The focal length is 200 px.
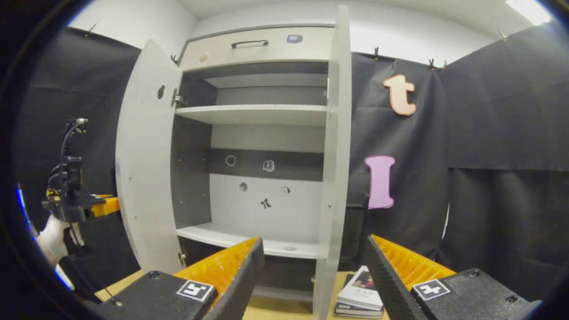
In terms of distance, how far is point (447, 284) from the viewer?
51mm

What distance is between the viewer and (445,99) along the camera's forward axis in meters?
0.86

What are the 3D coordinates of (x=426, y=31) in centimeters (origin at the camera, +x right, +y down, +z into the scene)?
(106.1, -118.4, 93.8)

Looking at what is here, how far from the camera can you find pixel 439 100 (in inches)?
34.52

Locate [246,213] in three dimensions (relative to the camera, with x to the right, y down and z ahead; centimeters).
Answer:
(-16.4, 25.5, 80.6)

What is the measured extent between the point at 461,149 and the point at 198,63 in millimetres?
1275

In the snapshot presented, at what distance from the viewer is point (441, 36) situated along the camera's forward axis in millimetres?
902

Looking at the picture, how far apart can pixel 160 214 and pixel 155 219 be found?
0.083 feet

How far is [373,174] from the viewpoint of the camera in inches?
36.84

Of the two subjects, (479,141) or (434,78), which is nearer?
(479,141)

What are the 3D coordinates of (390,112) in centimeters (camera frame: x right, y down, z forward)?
(56.1, -29.4, 94.0)

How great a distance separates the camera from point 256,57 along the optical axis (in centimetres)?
50.2

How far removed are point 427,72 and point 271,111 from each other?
3.668 ft

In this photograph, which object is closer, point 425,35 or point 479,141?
point 479,141

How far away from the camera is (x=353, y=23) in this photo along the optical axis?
3.426 feet

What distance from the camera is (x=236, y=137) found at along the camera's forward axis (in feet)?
2.68

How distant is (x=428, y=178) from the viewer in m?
0.88

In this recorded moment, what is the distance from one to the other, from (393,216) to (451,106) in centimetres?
81.6

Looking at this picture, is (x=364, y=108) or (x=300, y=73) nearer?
(x=300, y=73)

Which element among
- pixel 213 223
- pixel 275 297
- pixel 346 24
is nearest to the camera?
pixel 346 24

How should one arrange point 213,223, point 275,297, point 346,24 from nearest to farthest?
point 346,24 → point 275,297 → point 213,223

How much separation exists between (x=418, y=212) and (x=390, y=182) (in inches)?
10.87

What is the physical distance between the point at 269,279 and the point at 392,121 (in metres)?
1.05
